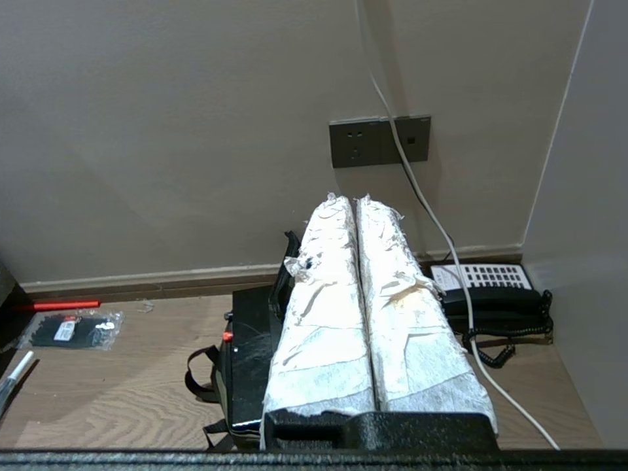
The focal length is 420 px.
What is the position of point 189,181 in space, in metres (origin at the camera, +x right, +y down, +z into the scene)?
(-0.235, -0.101, 0.800)

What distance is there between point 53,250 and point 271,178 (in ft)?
1.72

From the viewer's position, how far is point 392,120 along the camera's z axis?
712 mm

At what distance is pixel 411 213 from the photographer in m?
0.85

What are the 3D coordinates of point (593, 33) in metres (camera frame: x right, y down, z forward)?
(0.403, -0.291, 0.601)

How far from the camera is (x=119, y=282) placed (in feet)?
3.22

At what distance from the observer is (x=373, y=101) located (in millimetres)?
697

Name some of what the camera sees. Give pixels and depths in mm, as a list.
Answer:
- case [246,333]: 726 mm

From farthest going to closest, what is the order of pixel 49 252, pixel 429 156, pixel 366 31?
1. pixel 49 252
2. pixel 429 156
3. pixel 366 31

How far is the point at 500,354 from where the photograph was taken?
2.604 feet

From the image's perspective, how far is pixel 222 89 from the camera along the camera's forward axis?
0.68 m

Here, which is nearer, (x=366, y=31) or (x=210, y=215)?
(x=366, y=31)

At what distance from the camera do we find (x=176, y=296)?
99.9 centimetres

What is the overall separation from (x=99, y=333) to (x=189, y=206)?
0.38 metres

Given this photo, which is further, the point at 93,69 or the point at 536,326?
the point at 536,326

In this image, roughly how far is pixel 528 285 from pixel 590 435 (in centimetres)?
29.6

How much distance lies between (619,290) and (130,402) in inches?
33.86

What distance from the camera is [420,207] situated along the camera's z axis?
2.777 feet
